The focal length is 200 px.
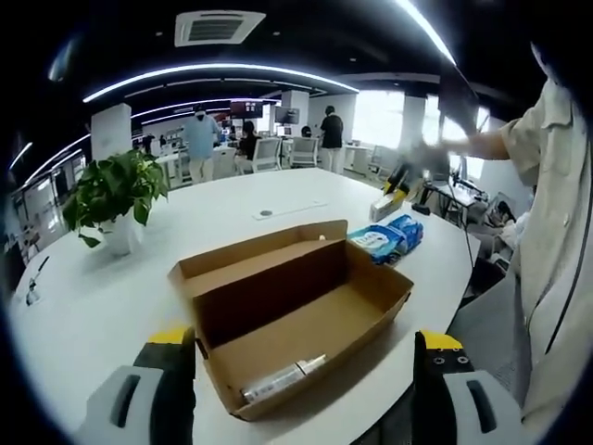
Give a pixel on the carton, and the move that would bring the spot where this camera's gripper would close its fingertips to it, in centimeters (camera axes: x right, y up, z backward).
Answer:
(381, 206), offset (20.3, 14.6, -36.2)

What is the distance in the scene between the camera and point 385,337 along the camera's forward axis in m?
0.276

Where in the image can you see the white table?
(102,306)

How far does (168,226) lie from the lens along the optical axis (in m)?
0.537

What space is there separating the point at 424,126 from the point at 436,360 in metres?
4.887

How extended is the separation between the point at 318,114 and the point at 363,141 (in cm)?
194.9

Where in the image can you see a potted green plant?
(111, 199)

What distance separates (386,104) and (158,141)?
5.871m

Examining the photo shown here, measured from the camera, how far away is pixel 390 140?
3998mm

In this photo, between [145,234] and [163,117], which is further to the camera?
[163,117]

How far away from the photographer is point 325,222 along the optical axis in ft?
1.358

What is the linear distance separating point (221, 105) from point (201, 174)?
4.334m

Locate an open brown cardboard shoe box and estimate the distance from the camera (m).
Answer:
[296,320], 0.300 m

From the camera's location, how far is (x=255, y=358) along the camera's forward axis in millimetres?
236

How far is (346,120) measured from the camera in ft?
15.360

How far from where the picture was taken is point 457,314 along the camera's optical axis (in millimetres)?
312

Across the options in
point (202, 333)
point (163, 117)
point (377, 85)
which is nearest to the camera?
point (202, 333)

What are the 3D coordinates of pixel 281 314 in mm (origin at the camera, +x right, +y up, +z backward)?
(-41, -120, -308)

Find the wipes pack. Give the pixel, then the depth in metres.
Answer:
(384, 240), 0.449 metres

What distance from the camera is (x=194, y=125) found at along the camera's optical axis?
1.938 meters

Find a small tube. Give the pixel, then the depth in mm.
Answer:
(278, 378), 192 mm

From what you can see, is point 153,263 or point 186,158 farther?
point 186,158

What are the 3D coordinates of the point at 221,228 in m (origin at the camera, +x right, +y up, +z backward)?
(-0.248, 0.041, -0.540)
